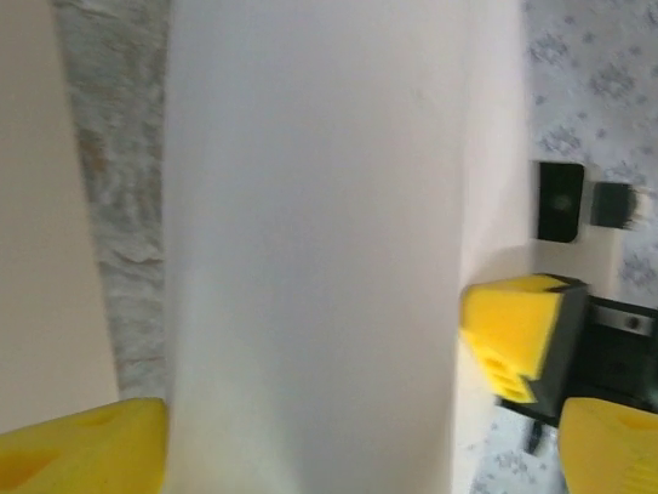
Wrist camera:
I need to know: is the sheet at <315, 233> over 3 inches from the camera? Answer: Yes
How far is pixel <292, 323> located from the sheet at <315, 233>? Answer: 0.7 inches
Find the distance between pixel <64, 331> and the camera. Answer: 12.3 inches
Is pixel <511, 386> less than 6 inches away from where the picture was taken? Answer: No
